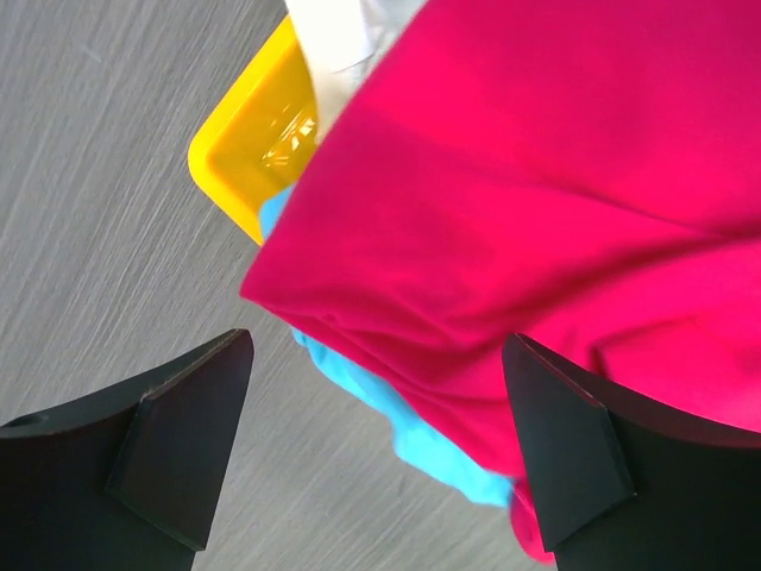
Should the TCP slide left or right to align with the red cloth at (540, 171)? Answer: right
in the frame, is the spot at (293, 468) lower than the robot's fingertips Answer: yes
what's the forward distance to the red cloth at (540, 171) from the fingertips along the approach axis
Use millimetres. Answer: 67
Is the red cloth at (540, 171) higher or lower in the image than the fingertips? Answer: higher
